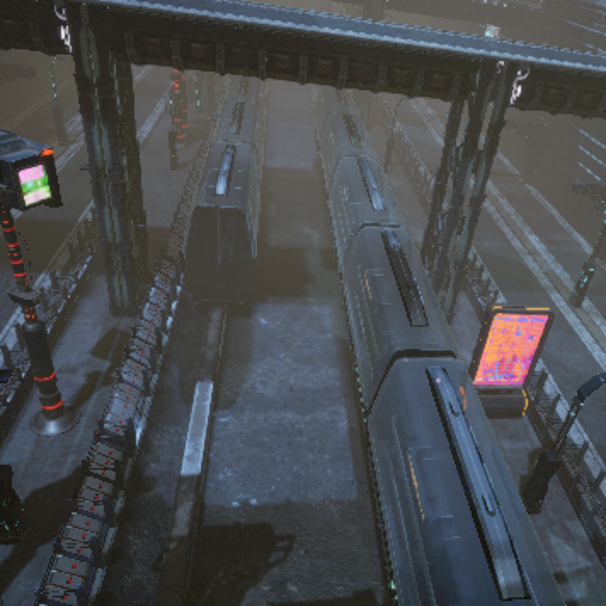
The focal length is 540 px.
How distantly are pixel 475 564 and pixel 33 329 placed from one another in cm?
1365

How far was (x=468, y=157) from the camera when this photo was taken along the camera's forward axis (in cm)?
2044

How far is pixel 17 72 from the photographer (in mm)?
36869

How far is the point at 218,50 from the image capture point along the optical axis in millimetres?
17850

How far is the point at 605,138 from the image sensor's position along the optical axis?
32.3 meters

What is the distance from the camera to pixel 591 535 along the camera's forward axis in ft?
52.3

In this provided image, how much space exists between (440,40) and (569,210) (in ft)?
75.3

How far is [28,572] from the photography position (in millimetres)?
15261

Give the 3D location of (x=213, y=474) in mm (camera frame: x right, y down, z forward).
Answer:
(-2841, 5748, 19180)

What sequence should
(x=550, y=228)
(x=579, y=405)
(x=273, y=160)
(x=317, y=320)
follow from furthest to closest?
(x=273, y=160), (x=550, y=228), (x=317, y=320), (x=579, y=405)

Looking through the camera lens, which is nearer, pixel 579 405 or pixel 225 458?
pixel 579 405

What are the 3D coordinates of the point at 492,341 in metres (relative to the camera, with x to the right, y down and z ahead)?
(8.77, 1.75, 23.94)

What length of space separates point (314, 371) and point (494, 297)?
975cm

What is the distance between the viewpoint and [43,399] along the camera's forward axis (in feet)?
61.0

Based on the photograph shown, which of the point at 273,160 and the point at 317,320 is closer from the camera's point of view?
the point at 317,320

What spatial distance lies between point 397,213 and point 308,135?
1886 centimetres

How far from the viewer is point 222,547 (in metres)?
17.0

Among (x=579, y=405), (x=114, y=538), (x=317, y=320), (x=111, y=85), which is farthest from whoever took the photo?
(x=317, y=320)

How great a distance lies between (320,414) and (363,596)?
23.6 ft

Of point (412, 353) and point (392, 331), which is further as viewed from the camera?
point (392, 331)

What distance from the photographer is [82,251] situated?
28116 mm

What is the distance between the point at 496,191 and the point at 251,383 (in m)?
26.9

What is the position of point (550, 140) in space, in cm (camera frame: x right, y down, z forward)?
(1901, -1247, 3900)
